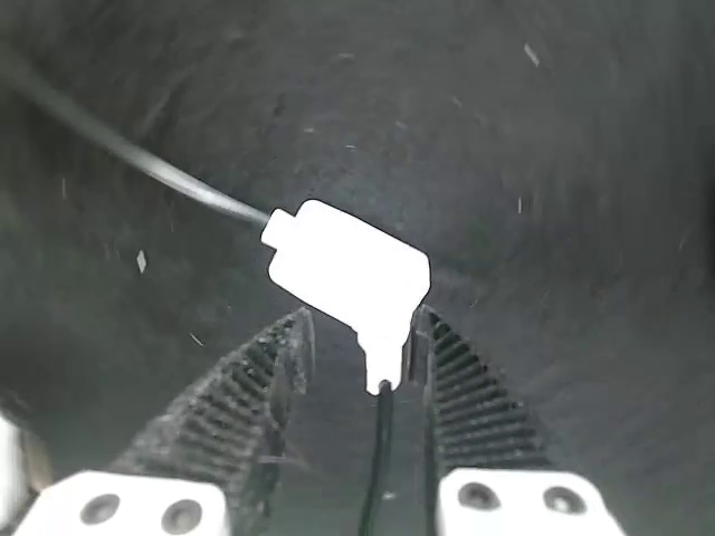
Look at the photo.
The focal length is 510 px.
In this image, the depth of the surface at (x=359, y=174) is roughly 0.169 meters.
In this image, the depth of the surface at (x=625, y=270) is roughly 0.179 meters.
In this image, the depth of the surface at (x=175, y=251) is roughly 0.185 meters.
In this image, the depth of the surface at (x=540, y=19) is roughly 0.146 meters.
In this image, the depth of the surface at (x=62, y=29) is roughly 0.154 meters.
In this image, the depth of the surface at (x=486, y=25) is roughly 0.148 meters.
The z-distance from the camera to the surface at (x=373, y=49) is 0.152 meters.
